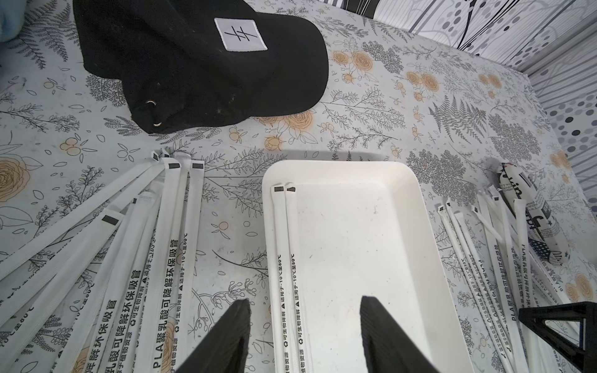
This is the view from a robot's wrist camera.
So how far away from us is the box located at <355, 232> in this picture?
~24.2 cm
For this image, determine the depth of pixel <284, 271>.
~20.3 cm
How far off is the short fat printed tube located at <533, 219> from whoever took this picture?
~32.0 cm
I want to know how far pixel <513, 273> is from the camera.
~30.0 cm
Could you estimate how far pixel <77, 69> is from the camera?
~21.0 cm
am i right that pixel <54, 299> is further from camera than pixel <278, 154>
no
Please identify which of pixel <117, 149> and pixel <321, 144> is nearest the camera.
pixel <117, 149>
